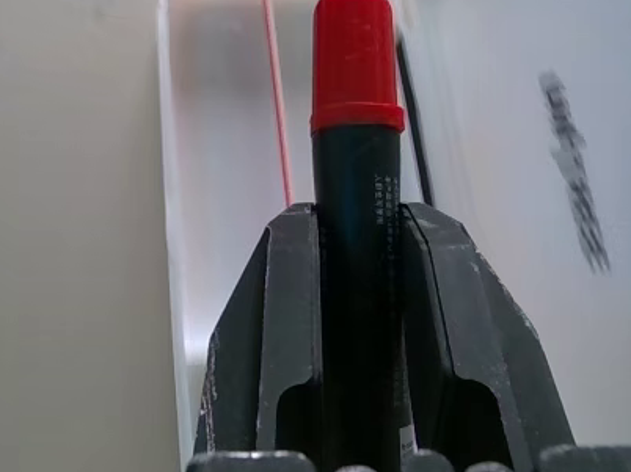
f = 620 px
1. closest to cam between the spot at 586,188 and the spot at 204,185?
spot at 586,188
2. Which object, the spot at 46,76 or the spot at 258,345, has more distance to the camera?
spot at 46,76
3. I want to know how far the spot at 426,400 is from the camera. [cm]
9.0
